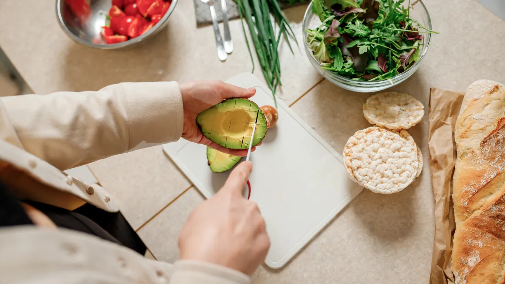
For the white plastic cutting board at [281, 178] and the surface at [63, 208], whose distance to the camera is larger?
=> the white plastic cutting board at [281, 178]
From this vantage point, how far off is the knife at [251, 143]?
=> 57.8 cm
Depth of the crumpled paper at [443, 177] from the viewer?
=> 67.2 cm
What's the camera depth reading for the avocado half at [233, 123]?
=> 62.4 cm
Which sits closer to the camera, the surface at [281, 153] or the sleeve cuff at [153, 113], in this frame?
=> the sleeve cuff at [153, 113]
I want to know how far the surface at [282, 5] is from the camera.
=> 79.6 cm
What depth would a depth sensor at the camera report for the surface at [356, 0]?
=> 69.0 cm
